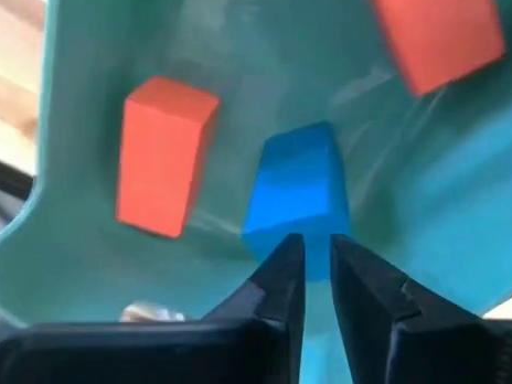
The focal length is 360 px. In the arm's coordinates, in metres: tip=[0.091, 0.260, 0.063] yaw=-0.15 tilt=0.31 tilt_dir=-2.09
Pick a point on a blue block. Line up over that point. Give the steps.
Blue block: pixel (297, 192)
Spot straight below the gripper: (327, 158)
Offset right in the picture ≈ -0.010 m
Offset up in the picture ≈ 0.006 m, ignoring height (the point only appears below the landing spot because of the viewpoint)
Picture right, in the arm's axes = (cos(yaw), sin(yaw)) = (cos(-0.15), sin(-0.15)) = (0.989, -0.149)
Picture up, in the arm's axes = (-sin(yaw), cos(yaw)) = (0.149, 0.989)
Move = offset right × picture right + offset up × picture up = -0.010 × (0.989, -0.149) + 0.006 × (0.149, 0.989) = (-0.009, 0.007) m
Goal = tip + move = (0.091, 0.260) + (-0.009, 0.007) = (0.082, 0.267) m
Length of the move = √((-0.009)² + 0.007²) = 0.011 m
Already lined up (within 0.02 m)? 0.011 < 0.02, so yes
